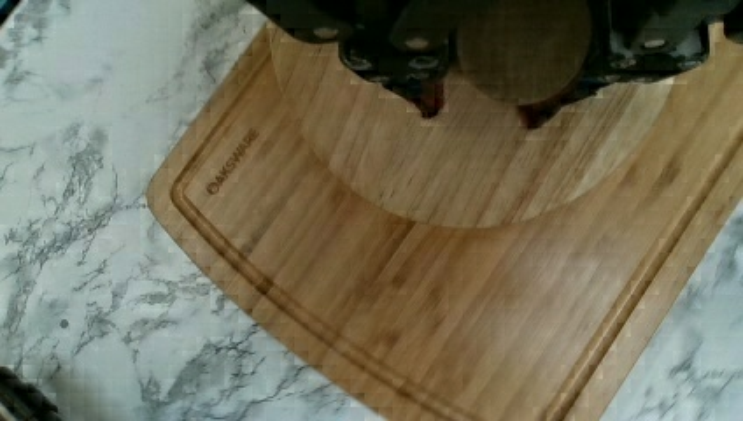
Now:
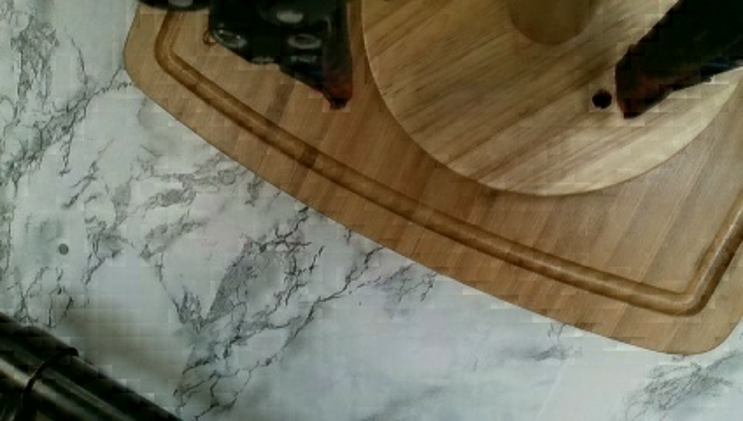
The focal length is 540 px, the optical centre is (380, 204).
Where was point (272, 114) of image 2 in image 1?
[244, 250]
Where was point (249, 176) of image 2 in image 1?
[219, 292]
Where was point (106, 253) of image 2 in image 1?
[96, 333]
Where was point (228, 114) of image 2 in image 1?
[213, 244]
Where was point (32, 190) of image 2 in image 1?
[52, 272]
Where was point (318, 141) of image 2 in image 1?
[274, 275]
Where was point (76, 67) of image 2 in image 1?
[111, 186]
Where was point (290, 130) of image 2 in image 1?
[255, 264]
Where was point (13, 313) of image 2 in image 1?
[12, 369]
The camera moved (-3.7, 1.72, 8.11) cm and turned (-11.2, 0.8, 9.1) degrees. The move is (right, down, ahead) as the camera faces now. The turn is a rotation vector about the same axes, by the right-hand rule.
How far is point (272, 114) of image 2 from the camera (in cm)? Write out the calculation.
In image 1: (244, 250)
Lens distortion: small
With the camera's turn undone = (244, 250) rotated by (11.2, -0.8, -9.1) degrees = (237, 166)
Parallax in y = 166 - 114 = 52 px
Pixels from centre = 166 - 204 = -38 px
Depth = (focal length * move down - pixels from centre * move ahead) / parallax = (540 * 1.72 - (-38) * 8.11) / 52 = (928.8 - (-308.18)) / 52 = 1236.98 / 52 = 23.8 cm
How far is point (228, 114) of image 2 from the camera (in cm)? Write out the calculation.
In image 1: (213, 244)
Lens distortion: small
With the camera's turn undone = (213, 244) rotated by (11.2, -0.8, -9.1) degrees = (205, 165)
Parallax in y = 165 - 114 = 51 px
Pixels from centre = 165 - 204 = -39 px
Depth = (focal length * move down - pixels from centre * move ahead) / parallax = (540 * 1.72 - (-39) * 8.11) / 51 = (928.8 - (-316.29)) / 51 = 1245.09 / 51 = 24.4 cm
